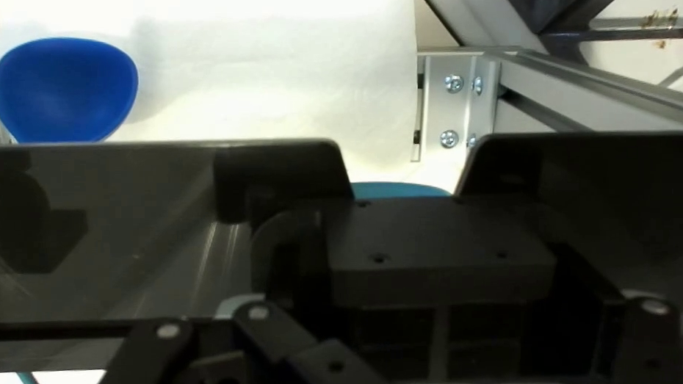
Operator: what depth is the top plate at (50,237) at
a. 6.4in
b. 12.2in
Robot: a.
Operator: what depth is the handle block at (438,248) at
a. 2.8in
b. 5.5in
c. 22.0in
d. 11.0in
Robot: b.
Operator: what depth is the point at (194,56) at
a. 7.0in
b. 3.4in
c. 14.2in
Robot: c.
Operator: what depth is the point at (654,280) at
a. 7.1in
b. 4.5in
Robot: a.
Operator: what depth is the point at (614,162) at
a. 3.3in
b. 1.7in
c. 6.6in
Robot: c.
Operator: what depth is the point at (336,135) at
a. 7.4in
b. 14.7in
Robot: b.
